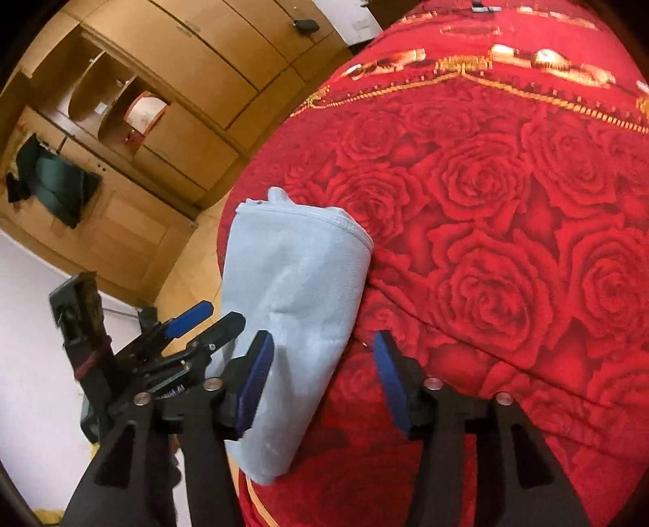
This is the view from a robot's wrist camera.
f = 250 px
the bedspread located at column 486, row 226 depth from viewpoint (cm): 13
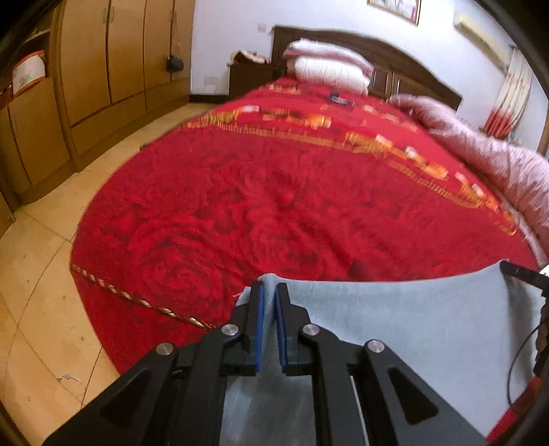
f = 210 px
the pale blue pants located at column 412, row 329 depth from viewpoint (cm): 11
